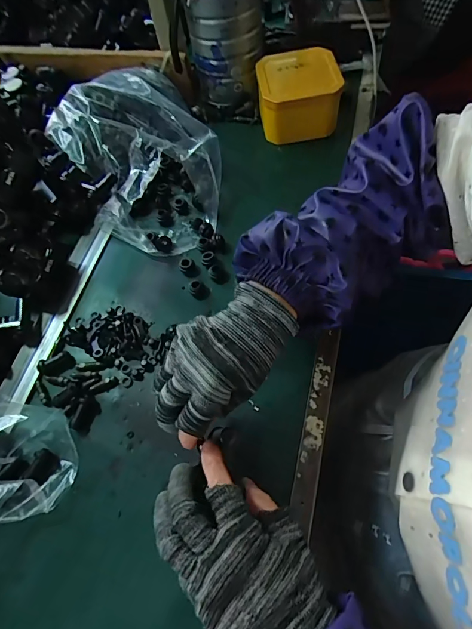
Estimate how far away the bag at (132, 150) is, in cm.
46.1
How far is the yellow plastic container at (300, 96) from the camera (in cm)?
49.5
